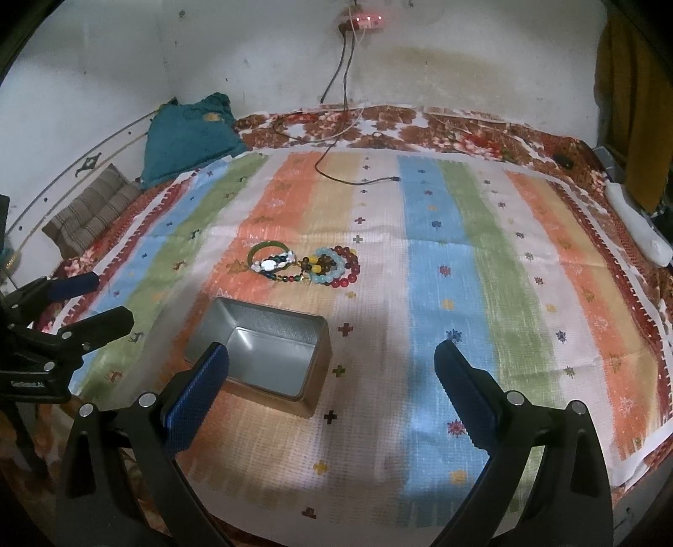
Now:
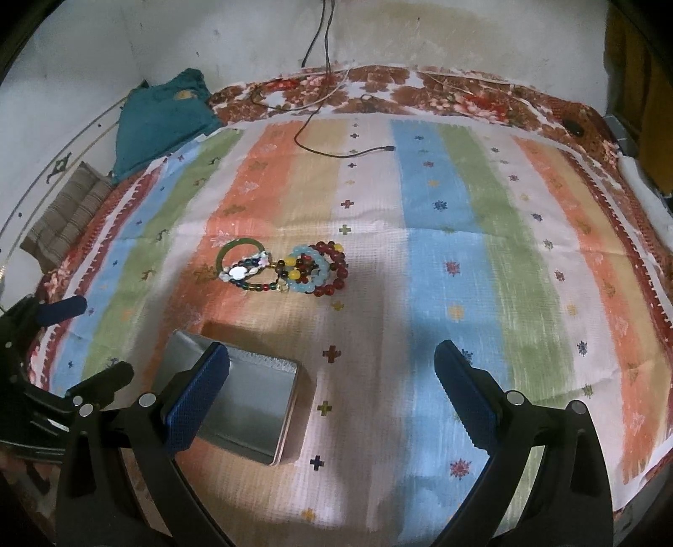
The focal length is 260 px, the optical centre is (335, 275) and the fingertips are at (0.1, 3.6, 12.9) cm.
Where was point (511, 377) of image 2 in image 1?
[496, 357]
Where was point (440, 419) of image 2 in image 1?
[436, 384]
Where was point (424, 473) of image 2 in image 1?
[424, 430]
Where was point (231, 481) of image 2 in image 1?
[248, 437]
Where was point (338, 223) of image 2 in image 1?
[352, 234]
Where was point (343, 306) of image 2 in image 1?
[355, 295]
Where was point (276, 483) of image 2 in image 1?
[291, 436]
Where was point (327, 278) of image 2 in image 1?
[343, 273]
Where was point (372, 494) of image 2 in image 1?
[379, 447]
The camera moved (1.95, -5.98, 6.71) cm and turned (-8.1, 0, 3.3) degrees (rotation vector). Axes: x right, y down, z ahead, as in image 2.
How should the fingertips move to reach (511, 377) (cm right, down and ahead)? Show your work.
In image 1: (496, 357)
Lens distortion: too large to triangulate
Depth ≈ 21.7 cm
Right of the camera ≈ 19.0 cm
Down from the camera ≈ 11.0 cm
From the fingertips = (right, down, depth) - fingertips = (19.0, 11.0, 21.7) - (0.1, 3.6, 12.9) = (18.9, 7.4, 8.8) cm
Between the fingers? no
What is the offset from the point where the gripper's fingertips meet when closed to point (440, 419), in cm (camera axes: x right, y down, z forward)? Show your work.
In image 1: (436, 384)
Lens distortion: too large to triangulate
Depth ≈ 20.6 cm
Right of the camera ≈ 10.0 cm
Down from the camera ≈ 13.7 cm
From the fingertips = (right, down, depth) - fingertips = (10.0, 13.7, 20.6) - (0.1, 3.6, 12.9) = (9.9, 10.1, 7.7) cm
Between the fingers? no
